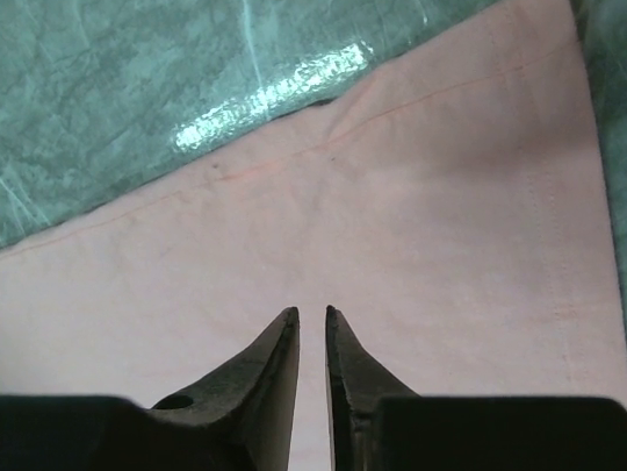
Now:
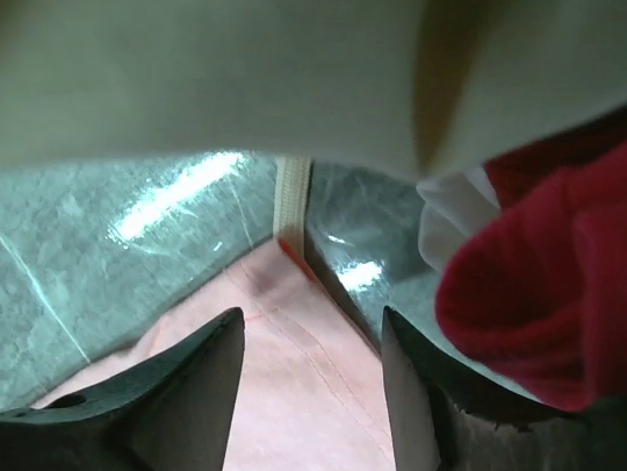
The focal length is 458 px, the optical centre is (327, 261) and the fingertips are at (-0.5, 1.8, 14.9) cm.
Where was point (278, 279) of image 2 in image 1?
[541, 30]
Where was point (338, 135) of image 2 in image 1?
out of view
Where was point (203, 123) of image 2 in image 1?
out of view
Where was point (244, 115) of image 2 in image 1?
out of view
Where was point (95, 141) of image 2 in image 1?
out of view
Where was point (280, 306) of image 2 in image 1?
[527, 63]
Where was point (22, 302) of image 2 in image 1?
[223, 36]
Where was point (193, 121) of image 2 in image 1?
out of view
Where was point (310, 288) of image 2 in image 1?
[573, 44]
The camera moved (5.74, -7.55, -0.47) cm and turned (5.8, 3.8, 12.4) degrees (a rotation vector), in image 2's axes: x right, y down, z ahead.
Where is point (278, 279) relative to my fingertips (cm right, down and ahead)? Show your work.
In image 1: (541, 30)
Lens distortion: small
Without the rotation = (541, 30) rotated by (-5.8, -3.8, -12.4) degrees = (451, 56)
Disparity in y = 56 - 279 = -223 px
Pixels from centre = 56 - 261 = -205 px
Depth = (focal length × move down - pixels from centre × move ahead) / disparity = (458 × (-7.55) - (-205) × (-0.47)) / (-223) = (-3457.9 - 96.35) / (-223) = -3554.25 / (-223) = 15.9 cm
Right of the camera = (x - centre x) × depth / focal length = (278 - 327) × 15.9 / 458 = -1.7 cm
Down from the camera = (y - centre y) × depth / focal length = (279 - 261) × 15.9 / 458 = 0.6 cm
From the fingertips = (right, down, depth) - fingertips = (-1.7, 0.6, 15.9) - (-0.5, 1.8, 14.9) = (-1.2, -1.2, 1.0) cm
Would closing now pinch that exact spot? no
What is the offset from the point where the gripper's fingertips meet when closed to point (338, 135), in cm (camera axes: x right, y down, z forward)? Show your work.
In image 1: out of view, so can't triangulate
Estimated depth ≈ 13.3 cm
Right of the camera = (x - centre x) × depth / focal length = (338 - 327) × 13.3 / 458 = 0.3 cm
Down from the camera = (y - centre y) × depth / focal length = (135 - 261) × 13.3 / 458 = -3.7 cm
From the fingertips = (right, down, depth) - fingertips = (0.3, -3.7, 13.3) - (-0.5, 1.8, 14.9) = (0.8, -5.5, -1.6) cm
Would closing now pinch that exact spot? no
